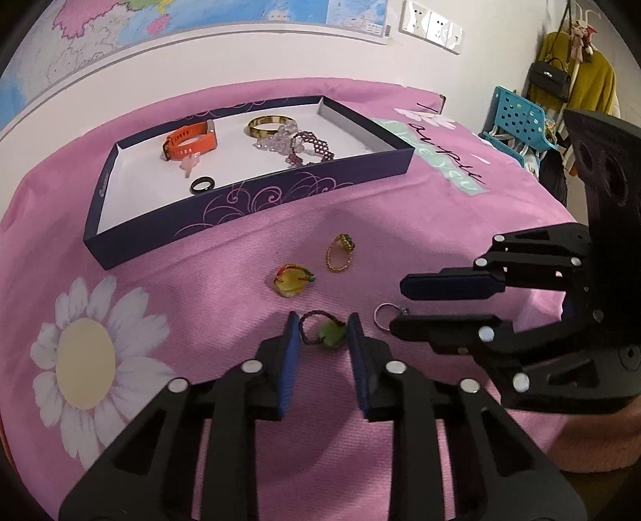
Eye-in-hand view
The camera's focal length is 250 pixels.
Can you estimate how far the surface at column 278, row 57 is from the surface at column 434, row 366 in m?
0.458
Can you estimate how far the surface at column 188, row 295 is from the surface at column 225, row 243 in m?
0.044
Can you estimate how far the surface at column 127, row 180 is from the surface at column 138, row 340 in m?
0.185
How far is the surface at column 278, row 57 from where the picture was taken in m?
0.304
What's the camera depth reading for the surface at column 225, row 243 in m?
0.157
